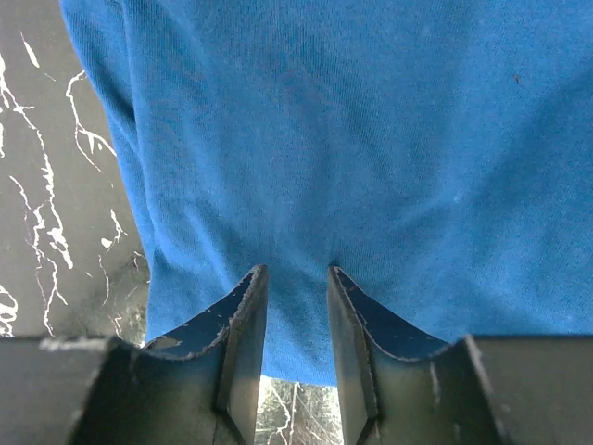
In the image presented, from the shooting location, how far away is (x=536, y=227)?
0.13m

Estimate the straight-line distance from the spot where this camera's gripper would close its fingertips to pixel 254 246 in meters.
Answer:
0.02

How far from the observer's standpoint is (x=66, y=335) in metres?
0.24

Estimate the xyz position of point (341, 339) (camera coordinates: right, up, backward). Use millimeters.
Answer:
(11, -31, -100)

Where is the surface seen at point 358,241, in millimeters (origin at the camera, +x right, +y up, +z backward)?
(23, -6, -143)

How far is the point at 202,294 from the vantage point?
0.17 m

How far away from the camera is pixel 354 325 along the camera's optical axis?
8.5cm

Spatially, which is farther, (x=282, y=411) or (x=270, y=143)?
(x=282, y=411)

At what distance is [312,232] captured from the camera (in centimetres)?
14.5

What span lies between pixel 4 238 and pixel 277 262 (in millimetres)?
178

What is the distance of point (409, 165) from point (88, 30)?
5.04 inches

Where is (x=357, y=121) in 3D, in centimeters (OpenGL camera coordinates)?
(2.0, 3.6, -12.4)

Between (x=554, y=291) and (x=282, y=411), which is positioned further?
(x=282, y=411)

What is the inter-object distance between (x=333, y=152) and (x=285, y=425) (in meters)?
0.20

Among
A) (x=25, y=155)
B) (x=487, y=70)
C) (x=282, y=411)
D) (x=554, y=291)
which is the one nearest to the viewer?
(x=487, y=70)

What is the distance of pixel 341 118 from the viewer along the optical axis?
12.5cm

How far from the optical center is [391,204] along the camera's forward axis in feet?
0.44

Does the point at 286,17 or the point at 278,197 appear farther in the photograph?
the point at 278,197

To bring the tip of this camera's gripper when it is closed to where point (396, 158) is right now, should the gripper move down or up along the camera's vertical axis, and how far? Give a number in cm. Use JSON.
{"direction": "up", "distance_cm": 4.3}

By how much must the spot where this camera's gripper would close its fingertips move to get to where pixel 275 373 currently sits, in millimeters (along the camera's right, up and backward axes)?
(-10, -52, -26)

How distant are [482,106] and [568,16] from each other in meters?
0.03

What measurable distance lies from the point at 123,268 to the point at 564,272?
0.21m

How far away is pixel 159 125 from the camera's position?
0.14m

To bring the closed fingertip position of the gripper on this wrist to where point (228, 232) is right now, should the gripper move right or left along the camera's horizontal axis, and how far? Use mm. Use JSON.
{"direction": "left", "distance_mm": 28}

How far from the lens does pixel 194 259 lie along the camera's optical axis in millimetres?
164

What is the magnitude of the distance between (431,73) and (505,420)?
0.11 meters

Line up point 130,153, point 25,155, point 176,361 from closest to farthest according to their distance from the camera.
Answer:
point 176,361, point 130,153, point 25,155
